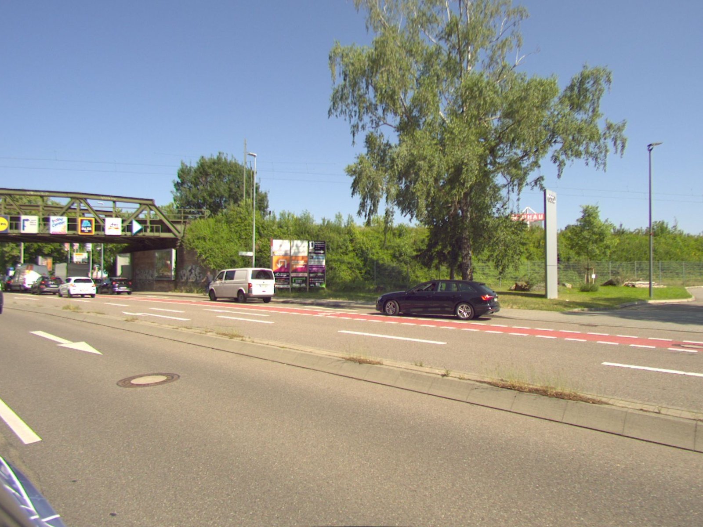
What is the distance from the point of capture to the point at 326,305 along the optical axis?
23.8m

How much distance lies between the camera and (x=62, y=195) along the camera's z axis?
1563 inches

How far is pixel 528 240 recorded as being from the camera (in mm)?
24346

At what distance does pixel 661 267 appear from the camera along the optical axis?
4346 centimetres

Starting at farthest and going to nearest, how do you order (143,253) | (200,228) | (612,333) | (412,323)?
(143,253)
(200,228)
(412,323)
(612,333)

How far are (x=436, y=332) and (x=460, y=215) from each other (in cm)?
1565

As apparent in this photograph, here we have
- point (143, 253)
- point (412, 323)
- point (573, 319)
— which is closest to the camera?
point (412, 323)

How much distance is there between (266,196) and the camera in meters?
58.8

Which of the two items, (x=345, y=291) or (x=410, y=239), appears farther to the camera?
(x=410, y=239)

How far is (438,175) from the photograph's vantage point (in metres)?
19.7

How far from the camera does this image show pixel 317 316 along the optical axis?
16702mm

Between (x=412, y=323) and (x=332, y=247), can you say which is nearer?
(x=412, y=323)

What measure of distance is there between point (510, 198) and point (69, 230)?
38838 millimetres

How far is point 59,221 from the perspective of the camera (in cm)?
3930

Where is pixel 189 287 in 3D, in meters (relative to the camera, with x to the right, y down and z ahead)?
(-14.23, 2.06, 38.81)

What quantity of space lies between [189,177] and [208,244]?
2465cm

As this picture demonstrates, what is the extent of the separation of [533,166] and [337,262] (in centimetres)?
1787

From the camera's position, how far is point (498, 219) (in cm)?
2571

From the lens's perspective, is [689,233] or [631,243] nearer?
[631,243]

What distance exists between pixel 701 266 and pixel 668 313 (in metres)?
36.6

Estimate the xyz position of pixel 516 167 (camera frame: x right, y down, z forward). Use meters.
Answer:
(9.07, -5.13, 23.78)

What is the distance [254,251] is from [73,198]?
17.1 metres

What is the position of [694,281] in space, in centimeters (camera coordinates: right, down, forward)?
(3283, 168, 4114)
